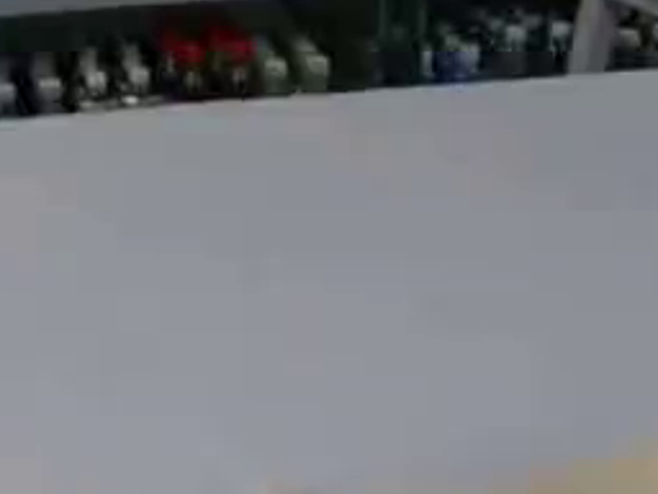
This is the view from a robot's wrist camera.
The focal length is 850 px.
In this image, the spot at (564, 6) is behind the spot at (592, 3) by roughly 33.7 cm.
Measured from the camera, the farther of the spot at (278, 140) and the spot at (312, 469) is the spot at (278, 140).
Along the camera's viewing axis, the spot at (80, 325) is 36.0 cm out.
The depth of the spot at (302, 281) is 40.3 cm.
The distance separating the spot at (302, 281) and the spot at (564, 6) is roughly 138.7 cm.
